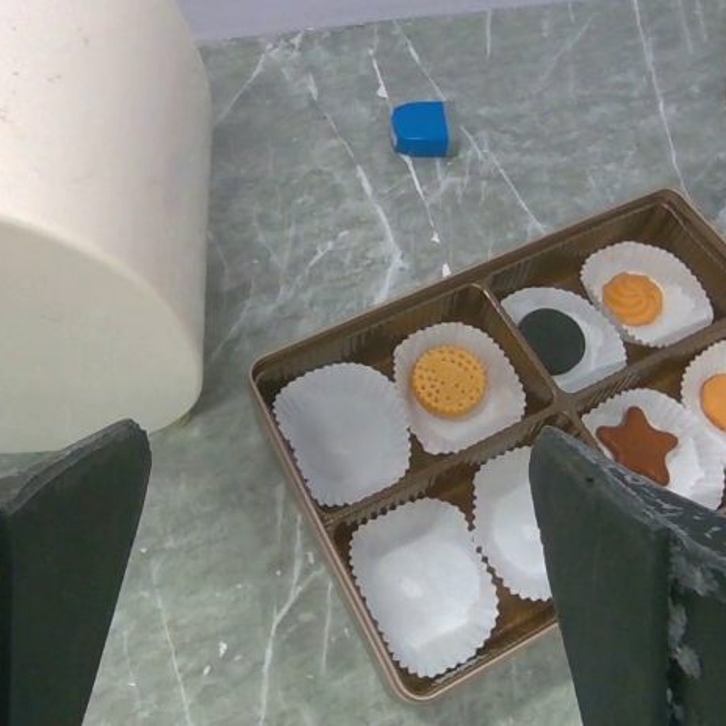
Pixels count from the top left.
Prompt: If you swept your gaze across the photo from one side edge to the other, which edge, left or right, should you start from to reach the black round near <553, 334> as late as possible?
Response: left

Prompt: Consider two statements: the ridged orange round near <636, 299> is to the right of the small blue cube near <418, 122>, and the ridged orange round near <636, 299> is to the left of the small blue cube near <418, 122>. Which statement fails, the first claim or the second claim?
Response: the second claim

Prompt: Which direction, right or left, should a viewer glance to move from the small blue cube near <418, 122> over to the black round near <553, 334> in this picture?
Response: right

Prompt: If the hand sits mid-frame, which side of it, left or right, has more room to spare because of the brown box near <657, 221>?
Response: left

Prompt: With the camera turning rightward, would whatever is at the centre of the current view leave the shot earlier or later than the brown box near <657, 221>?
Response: earlier

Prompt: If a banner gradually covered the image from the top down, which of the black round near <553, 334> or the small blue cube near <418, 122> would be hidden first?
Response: the small blue cube

